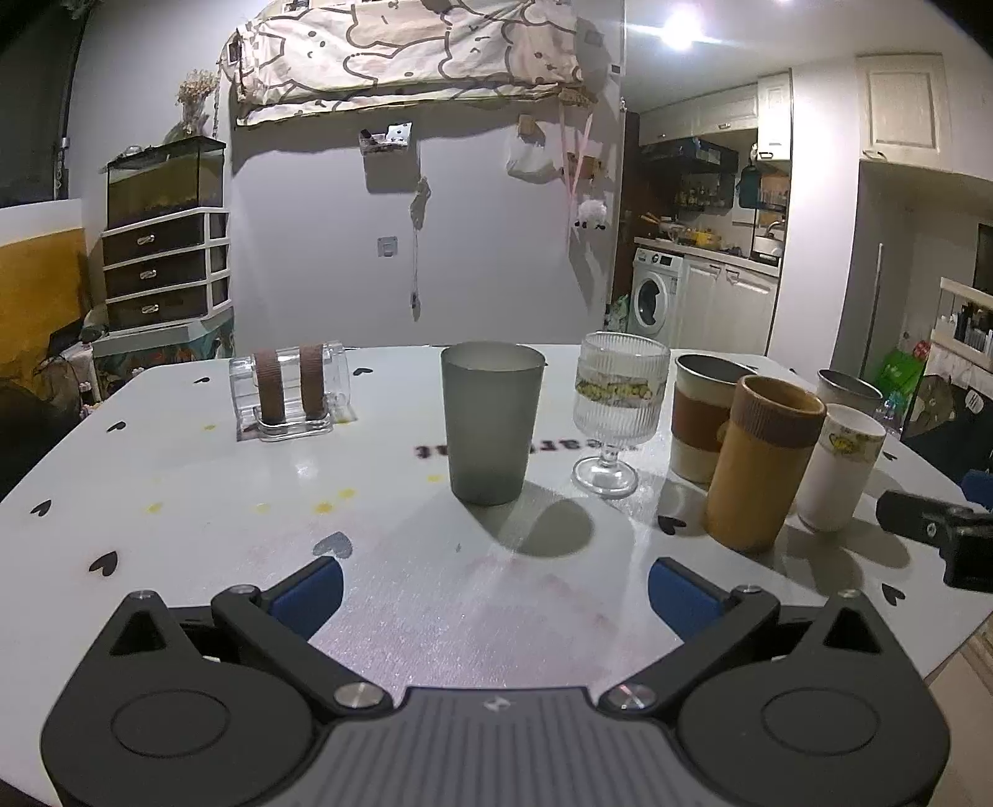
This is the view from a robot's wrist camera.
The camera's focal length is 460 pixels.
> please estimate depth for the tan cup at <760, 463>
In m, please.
0.284
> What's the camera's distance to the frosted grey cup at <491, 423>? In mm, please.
327
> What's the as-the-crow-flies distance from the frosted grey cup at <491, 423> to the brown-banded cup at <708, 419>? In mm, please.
190
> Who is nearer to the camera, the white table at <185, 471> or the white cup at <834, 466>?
white cup
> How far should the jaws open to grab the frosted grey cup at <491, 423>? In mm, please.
66
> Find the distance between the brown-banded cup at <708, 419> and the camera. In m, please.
0.367
